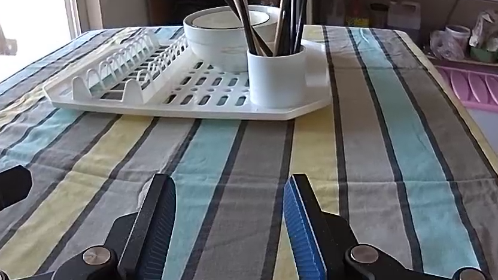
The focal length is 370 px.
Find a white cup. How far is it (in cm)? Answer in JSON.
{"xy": [277, 78], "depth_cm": 39.9}
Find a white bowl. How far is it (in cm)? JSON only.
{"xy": [214, 33], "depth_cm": 48.4}
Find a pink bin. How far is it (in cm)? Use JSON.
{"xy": [490, 100], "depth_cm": 118.8}
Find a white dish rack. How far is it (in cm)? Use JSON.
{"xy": [108, 89], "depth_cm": 50.0}
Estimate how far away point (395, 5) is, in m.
1.515
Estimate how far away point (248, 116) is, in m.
0.395
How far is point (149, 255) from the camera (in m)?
0.084
